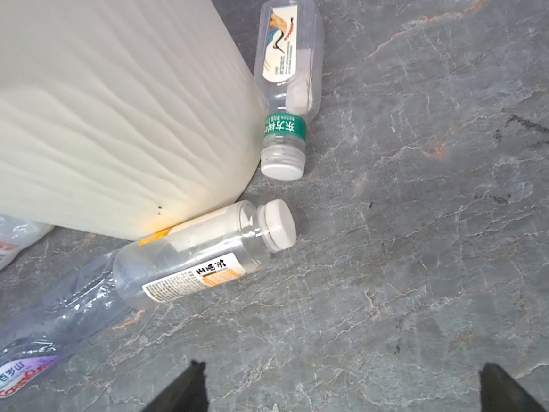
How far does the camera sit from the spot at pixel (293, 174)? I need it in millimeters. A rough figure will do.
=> 298mm.
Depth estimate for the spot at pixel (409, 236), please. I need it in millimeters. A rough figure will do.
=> 256mm.
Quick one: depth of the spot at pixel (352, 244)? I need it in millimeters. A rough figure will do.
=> 276mm.
